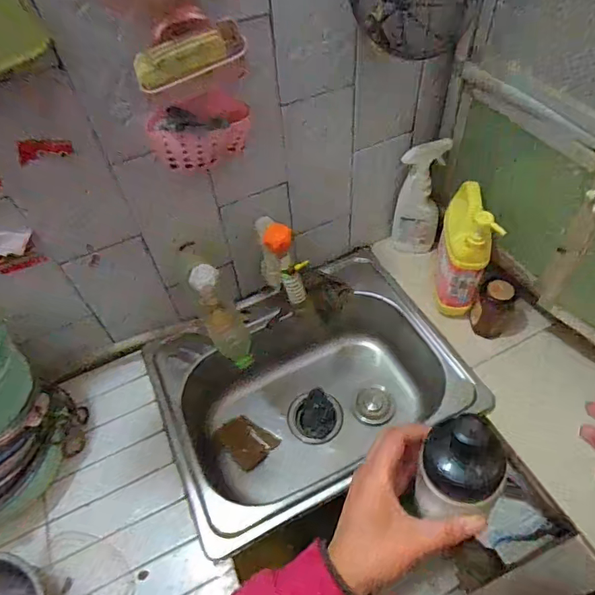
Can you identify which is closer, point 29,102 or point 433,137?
point 29,102

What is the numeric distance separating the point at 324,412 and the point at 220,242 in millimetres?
408

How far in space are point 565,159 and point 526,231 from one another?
143mm

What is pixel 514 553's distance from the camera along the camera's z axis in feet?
2.863

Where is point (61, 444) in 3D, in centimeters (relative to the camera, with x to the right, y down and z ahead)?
(-37.1, 23.2, 70.2)

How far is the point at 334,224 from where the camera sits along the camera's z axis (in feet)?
2.919

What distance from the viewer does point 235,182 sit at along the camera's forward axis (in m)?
0.725

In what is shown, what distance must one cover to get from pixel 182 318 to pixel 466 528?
0.627 metres

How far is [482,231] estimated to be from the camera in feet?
2.227

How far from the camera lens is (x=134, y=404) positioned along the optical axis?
0.808 m

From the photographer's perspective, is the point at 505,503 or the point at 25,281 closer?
the point at 25,281

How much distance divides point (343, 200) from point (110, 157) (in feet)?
1.394

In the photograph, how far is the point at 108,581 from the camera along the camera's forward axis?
0.623 m

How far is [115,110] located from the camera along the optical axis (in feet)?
1.897

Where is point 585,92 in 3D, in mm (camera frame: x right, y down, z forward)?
(359, -256, 557)

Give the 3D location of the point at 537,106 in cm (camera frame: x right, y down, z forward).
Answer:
(33.5, -26.8, 62.3)

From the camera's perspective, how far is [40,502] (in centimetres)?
70.5

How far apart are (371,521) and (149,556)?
0.445m

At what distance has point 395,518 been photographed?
34.0 centimetres

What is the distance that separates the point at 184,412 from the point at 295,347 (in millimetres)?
273

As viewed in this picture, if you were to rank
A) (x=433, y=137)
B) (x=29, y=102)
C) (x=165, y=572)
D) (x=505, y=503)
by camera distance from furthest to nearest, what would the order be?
(x=505, y=503) → (x=433, y=137) → (x=165, y=572) → (x=29, y=102)

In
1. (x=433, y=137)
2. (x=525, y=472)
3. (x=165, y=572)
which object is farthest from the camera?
(x=433, y=137)

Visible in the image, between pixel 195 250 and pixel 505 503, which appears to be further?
pixel 505 503
